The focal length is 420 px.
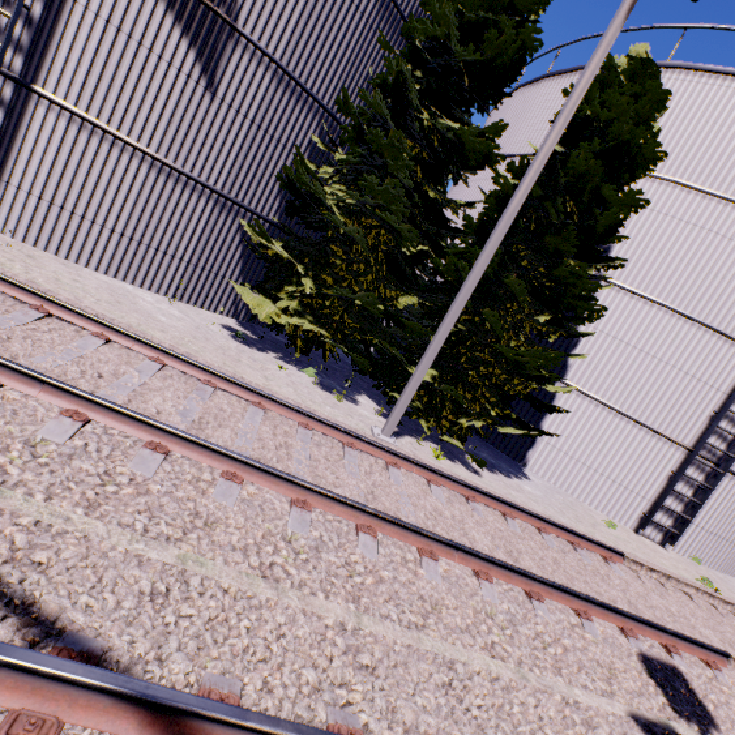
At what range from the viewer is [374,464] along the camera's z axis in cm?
656

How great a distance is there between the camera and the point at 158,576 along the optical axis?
117 inches

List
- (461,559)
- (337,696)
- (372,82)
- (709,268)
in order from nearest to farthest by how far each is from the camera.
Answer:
1. (337,696)
2. (461,559)
3. (372,82)
4. (709,268)

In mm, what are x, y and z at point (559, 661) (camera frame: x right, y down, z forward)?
(2003, 3061, 4442)

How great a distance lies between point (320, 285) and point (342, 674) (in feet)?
29.5

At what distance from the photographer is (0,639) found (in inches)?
82.5

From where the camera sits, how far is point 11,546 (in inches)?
103

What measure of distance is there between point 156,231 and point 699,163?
14.1 meters

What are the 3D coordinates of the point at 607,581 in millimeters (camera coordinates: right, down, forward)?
(3957, 3519, 6971)

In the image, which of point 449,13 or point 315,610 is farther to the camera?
point 449,13

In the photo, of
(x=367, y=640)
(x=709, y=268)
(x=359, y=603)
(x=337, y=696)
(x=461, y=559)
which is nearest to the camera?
(x=337, y=696)

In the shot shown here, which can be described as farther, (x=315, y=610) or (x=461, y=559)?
(x=461, y=559)

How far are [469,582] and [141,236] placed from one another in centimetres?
931

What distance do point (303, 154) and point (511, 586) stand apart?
1027cm

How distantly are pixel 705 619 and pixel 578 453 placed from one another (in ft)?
16.1

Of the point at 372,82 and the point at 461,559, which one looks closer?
the point at 461,559

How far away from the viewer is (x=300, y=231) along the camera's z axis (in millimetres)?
11656

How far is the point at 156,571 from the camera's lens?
3.02m

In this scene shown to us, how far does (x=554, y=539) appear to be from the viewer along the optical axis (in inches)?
296

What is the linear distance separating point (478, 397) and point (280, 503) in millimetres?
7767

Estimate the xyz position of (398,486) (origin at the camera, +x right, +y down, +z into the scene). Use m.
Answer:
(0.47, 1.76, 6.28)

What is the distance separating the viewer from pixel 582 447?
1211 cm

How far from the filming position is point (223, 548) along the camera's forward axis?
11.6 feet
